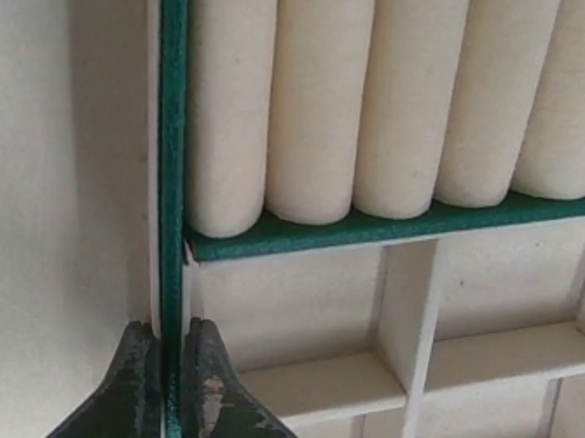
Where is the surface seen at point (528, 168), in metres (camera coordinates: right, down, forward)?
(0.043, -0.009, 0.147)

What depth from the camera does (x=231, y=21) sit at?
0.384 feet

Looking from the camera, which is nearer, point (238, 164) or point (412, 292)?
point (238, 164)

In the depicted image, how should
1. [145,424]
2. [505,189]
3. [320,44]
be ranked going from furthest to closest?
[505,189], [320,44], [145,424]

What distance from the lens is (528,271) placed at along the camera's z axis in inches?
6.96

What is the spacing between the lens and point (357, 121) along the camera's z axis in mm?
134

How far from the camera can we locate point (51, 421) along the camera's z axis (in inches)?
6.42

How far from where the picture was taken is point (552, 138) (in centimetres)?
14.5

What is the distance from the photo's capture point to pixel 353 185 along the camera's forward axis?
140 mm

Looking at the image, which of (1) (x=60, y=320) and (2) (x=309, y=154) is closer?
(2) (x=309, y=154)

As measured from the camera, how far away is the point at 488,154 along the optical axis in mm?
141

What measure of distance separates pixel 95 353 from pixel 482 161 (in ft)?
0.286

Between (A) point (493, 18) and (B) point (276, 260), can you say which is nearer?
(A) point (493, 18)

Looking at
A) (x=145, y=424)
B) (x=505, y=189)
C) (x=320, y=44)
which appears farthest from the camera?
(x=505, y=189)

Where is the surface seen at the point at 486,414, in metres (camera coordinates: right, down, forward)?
(0.047, 0.049, 0.194)

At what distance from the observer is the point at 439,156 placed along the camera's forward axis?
5.56 inches

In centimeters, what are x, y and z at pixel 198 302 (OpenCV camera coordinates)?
(-2.0, 1.7, 15.3)

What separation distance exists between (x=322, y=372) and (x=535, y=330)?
5.2 cm

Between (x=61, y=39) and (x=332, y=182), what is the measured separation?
0.054m

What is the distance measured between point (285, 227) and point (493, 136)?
0.040 meters

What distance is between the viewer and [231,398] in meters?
0.099

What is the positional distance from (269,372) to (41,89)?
0.080 m
